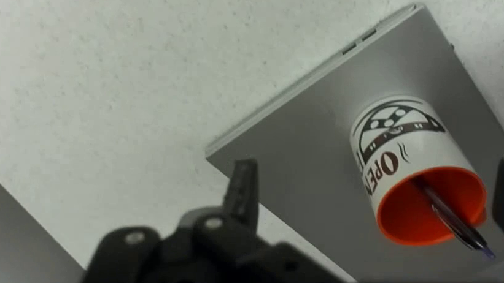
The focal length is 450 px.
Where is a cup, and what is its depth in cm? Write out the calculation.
Pixel: (404, 146)
Opposite edges: (393, 96), (443, 240)
Span in the image = √((443 − 393)² + (240 − 96)²) = 152 px
True span ≈ 12.3 cm
Depth = focal length × true span ÷ span in the image = 450 × 12.3 ÷ 152 = 36.4 cm
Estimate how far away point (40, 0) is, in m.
0.334
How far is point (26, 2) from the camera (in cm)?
33.4
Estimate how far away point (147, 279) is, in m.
0.101
